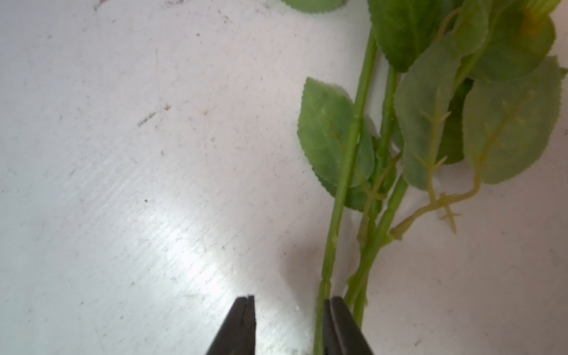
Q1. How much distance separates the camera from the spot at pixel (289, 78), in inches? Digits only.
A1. 4.9

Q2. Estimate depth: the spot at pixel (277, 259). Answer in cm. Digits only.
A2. 13.1

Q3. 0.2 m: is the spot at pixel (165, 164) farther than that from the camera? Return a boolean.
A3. False

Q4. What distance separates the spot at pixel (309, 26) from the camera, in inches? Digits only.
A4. 4.8

